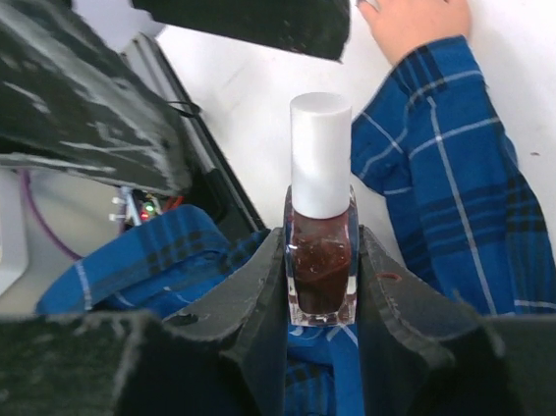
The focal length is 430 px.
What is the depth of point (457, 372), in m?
0.045
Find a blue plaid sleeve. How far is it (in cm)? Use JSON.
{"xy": [432, 156], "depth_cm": 29.9}
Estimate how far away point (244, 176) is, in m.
0.447
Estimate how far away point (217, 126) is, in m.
0.498
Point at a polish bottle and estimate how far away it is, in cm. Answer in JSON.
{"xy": [319, 210], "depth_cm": 11.1}
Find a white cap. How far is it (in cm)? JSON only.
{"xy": [319, 109], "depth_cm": 9.8}
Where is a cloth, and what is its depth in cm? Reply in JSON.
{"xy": [467, 219], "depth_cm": 27.5}
